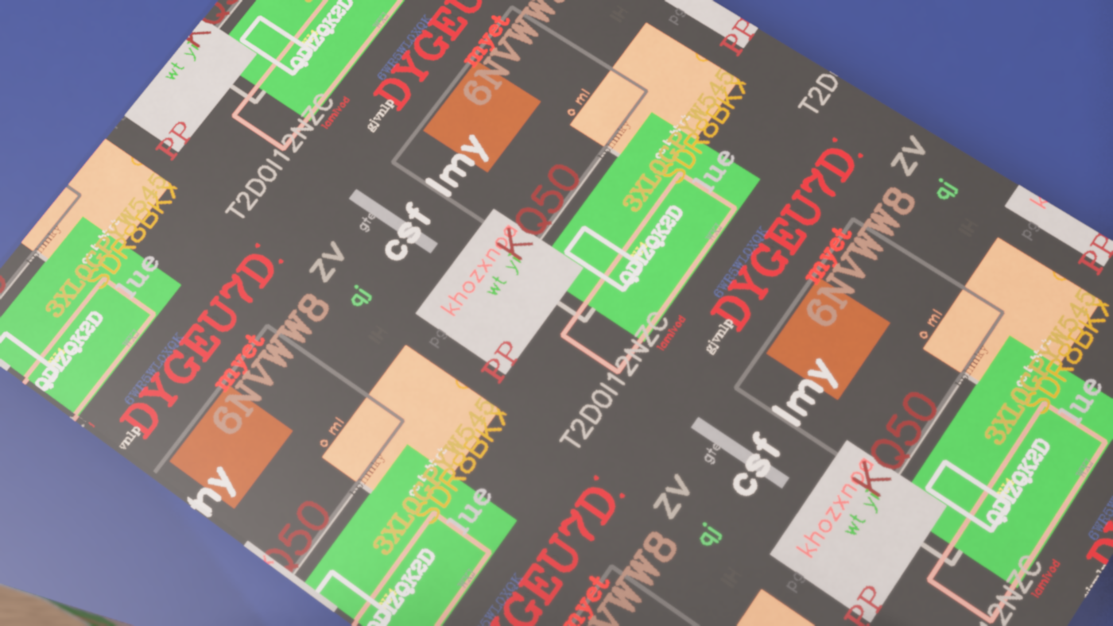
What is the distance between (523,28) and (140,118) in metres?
0.070

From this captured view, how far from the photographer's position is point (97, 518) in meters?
0.291

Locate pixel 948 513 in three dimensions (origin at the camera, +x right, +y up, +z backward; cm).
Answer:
(6.3, -3.2, -26.8)

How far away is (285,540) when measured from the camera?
0.274m

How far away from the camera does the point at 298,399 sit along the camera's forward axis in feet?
0.920

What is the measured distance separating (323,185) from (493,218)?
0.031 m

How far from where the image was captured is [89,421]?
28.2cm

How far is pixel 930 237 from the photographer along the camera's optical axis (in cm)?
28.1

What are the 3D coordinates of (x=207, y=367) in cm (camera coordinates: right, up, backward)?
(-5.9, -0.9, -28.3)

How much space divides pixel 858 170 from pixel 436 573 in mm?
99

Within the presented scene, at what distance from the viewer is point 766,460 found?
27.2 centimetres

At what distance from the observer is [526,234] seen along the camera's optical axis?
0.286 meters

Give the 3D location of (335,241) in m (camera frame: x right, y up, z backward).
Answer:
(-0.038, 0.012, -0.288)

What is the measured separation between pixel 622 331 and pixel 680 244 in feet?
0.060

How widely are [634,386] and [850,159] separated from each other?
2.13 inches

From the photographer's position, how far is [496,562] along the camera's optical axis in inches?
10.65

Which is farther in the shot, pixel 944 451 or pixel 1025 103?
pixel 1025 103

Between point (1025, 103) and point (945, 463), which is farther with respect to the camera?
point (1025, 103)

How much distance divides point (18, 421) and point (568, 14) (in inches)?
4.79

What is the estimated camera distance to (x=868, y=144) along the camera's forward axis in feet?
0.939
